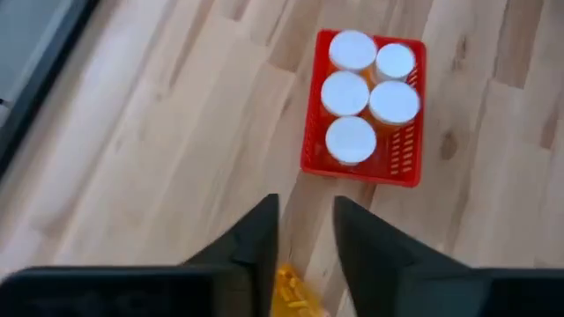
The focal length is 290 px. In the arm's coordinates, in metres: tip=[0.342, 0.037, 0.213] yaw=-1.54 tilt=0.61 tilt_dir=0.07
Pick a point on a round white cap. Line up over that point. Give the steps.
Round white cap: at (345, 92)
Spot straight below the gripper: (299, 228)
Gap right in the image ≈ 0.045 m
Gap up in the image ≈ 0.122 m
Image right, in the arm's axes = (cos(yaw), sin(yaw)) = (cos(-1.54), sin(-1.54)) = (0.031, -1.000)
Image up, in the arm's axes = (-sin(yaw), cos(yaw)) = (1.000, 0.031)
Move = gap right · image right + gap up · image up = 0.045 · (0.031, -1.000) + 0.122 · (1.000, 0.031) = (0.123, -0.041) m
New position = tip + move = (0.342, 0.037) + (0.123, -0.041) = (0.465, -0.004) m
Distance to move = √(0.123² + (-0.041)²) = 0.130 m
Lined up before the move (within 0.02 m)? 0.130 ≥ 0.02, so no
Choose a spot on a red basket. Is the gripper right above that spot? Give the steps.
Red basket: at (392, 165)
Spot straight below the gripper: (299, 228)
Gap right in the image ≈ 0.103 m
Gap up in the image ≈ 0.065 m
Image right, in the arm's axes = (cos(yaw), sin(yaw)) = (cos(-1.54), sin(-1.54)) = (0.031, -1.000)
Image up, in the arm's axes = (-sin(yaw), cos(yaw)) = (1.000, 0.031)
Move = gap right · image right + gap up · image up = 0.103 · (0.031, -1.000) + 0.065 · (1.000, 0.031) = (0.068, -0.101) m
New position = tip + move = (0.342, 0.037) + (0.068, -0.101) = (0.410, -0.064) m
Distance to move = √(0.068² + (-0.101)²) = 0.122 m
Lined up (within 0.02 m)? 0.122 ≥ 0.02, so no
